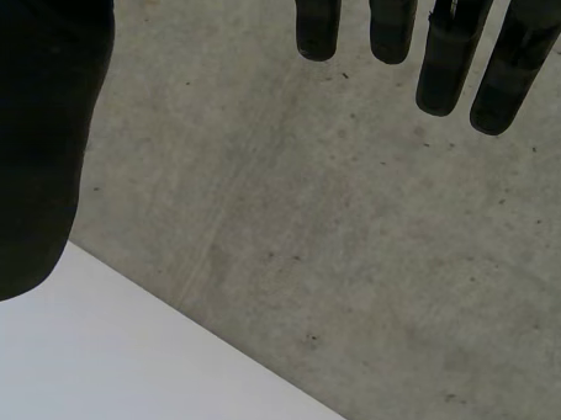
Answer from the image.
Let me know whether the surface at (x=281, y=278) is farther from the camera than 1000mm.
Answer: No.
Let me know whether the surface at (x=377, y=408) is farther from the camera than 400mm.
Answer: Yes.
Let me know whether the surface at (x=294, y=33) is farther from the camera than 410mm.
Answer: Yes.
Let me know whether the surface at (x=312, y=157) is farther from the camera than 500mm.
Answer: Yes.
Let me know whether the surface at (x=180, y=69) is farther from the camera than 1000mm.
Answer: No.
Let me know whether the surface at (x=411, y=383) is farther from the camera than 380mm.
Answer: Yes.
